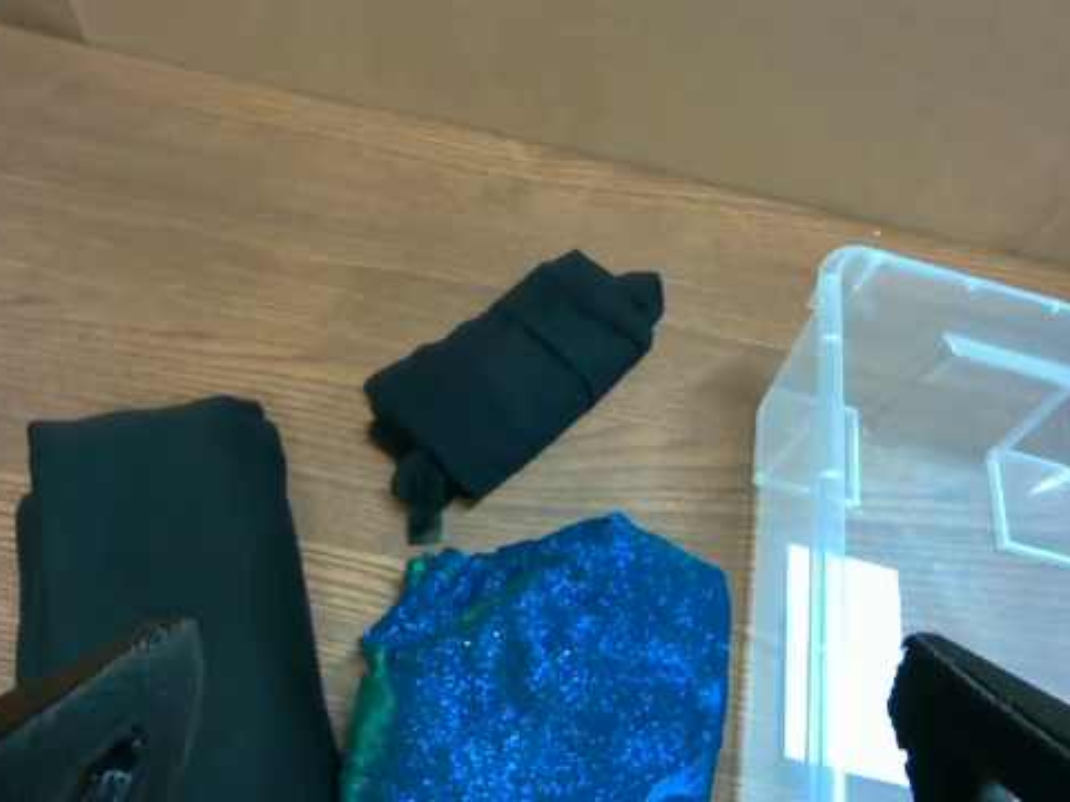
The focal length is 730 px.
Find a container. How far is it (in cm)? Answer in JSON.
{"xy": [1004, 437], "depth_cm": 48.5}
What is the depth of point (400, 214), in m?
0.550
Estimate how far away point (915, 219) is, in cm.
63.0
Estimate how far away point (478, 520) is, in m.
0.434
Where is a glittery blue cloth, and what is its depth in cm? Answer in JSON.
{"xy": [549, 644], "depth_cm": 33.5}
